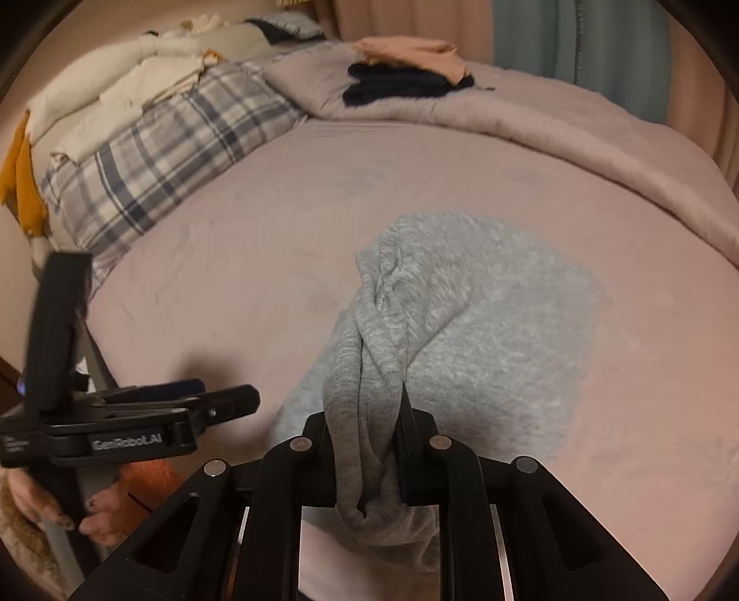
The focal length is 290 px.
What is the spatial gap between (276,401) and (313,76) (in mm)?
852

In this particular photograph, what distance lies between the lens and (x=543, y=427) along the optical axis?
17.8 centimetres

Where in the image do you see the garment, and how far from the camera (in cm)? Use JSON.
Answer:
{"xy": [485, 324], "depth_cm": 21.0}

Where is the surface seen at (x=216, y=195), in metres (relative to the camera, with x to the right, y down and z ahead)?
(-0.318, -0.250, 0.488)

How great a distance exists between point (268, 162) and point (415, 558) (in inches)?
27.40

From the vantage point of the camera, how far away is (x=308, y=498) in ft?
0.215

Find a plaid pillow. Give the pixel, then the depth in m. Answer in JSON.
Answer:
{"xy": [162, 157], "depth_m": 0.425}

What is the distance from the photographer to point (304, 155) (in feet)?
1.723

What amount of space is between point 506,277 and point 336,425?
0.658ft

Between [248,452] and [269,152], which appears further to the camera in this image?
[269,152]

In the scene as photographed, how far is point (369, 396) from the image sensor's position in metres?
0.103

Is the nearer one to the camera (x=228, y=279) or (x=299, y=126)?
(x=228, y=279)

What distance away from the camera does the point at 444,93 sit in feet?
1.638

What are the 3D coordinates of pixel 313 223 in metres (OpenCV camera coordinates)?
(-0.077, -0.126, 0.368)

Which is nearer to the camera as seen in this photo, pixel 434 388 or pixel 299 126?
pixel 434 388

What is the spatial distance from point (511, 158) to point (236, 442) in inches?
23.59

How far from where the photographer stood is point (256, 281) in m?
0.317

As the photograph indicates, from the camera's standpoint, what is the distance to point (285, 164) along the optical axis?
0.514 m

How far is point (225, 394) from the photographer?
5.40 inches
